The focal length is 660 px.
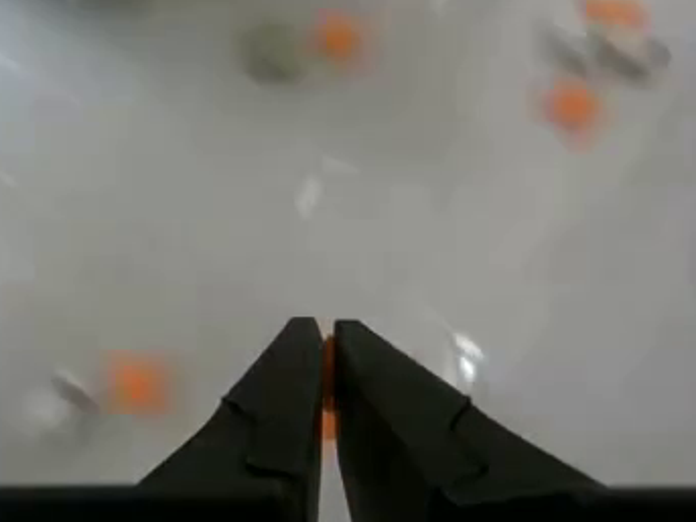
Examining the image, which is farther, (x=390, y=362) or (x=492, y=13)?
(x=492, y=13)

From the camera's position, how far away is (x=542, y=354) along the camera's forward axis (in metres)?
0.287

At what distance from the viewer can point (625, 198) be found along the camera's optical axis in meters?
0.302

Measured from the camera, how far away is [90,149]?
298 millimetres

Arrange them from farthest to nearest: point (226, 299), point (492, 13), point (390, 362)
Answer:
1. point (492, 13)
2. point (226, 299)
3. point (390, 362)

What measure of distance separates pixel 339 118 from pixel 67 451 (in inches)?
7.50

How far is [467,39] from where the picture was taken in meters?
0.315

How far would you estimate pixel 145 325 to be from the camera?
283 millimetres

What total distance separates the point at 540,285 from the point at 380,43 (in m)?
0.133

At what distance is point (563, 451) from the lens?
0.919 feet

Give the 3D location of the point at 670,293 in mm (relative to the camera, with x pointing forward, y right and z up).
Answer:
(294, 134, -13)

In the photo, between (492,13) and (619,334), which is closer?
(619,334)

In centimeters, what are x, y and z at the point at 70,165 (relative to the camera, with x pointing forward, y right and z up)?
(29.6, -13.2, 4.5)

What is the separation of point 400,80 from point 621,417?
17.3cm

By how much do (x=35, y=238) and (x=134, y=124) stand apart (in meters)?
0.071

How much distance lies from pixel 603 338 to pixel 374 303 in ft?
0.314

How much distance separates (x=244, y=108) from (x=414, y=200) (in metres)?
0.090

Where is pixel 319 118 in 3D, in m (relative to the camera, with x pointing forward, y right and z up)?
(0.305, -0.014, 0.066)

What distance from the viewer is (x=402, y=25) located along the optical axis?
0.315m

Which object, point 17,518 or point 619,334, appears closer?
point 17,518

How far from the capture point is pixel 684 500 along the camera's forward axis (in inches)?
1.51

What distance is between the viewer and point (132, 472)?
272mm

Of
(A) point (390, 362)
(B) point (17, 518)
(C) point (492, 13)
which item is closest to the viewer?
(B) point (17, 518)
